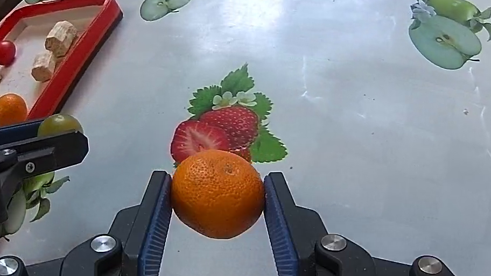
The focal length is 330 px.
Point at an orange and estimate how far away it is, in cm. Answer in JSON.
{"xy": [217, 192], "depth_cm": 10.8}
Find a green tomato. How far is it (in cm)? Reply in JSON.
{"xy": [55, 124], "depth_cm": 17.1}
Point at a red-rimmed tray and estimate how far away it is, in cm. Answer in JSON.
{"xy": [43, 100], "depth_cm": 25.1}
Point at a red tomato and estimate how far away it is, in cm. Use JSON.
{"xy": [5, 51], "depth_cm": 34.9}
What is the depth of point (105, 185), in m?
0.210
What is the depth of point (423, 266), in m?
0.062
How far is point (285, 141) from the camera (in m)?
0.194
